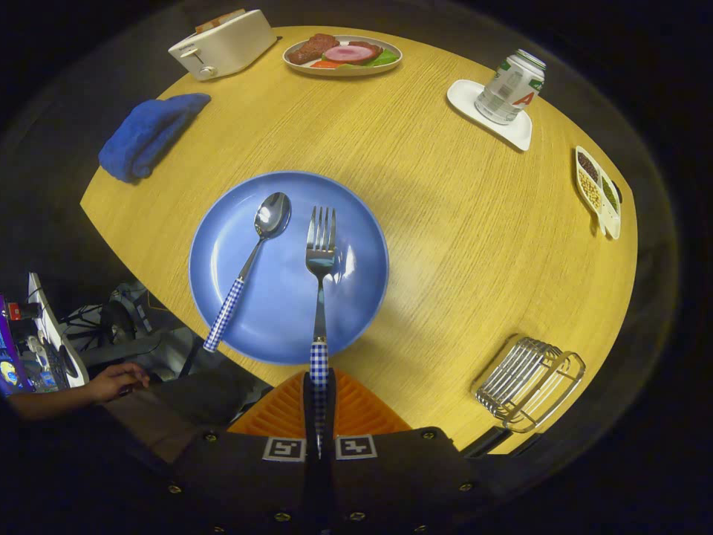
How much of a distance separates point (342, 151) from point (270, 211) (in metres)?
0.119

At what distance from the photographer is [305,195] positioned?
24.2 cm

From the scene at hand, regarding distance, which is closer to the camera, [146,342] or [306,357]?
[306,357]

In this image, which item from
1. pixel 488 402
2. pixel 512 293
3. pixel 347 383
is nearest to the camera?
pixel 347 383

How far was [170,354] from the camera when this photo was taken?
934 millimetres

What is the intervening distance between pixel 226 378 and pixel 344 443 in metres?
0.550

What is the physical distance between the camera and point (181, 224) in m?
0.256

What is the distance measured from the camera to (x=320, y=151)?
0.258 m

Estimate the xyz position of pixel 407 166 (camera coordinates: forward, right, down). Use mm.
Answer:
(255, 62, -132)

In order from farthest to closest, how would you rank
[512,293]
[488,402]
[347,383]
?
1. [512,293]
2. [488,402]
3. [347,383]

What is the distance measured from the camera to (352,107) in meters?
0.261

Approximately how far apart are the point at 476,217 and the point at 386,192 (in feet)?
0.355

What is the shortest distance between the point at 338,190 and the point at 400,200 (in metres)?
0.069

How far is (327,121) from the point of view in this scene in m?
0.260

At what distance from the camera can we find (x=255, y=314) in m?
0.238

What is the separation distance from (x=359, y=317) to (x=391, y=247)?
0.290 ft

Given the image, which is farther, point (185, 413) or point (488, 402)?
point (185, 413)

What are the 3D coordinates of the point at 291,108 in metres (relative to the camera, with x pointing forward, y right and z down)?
(0.263, -0.079, -0.259)

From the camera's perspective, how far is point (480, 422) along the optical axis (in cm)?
23.7

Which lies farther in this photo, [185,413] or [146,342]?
[146,342]

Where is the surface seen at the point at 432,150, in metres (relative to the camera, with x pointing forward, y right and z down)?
(0.257, 0.098, -0.163)

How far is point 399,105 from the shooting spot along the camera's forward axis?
0.261 meters

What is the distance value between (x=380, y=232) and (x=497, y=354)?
8.60 inches
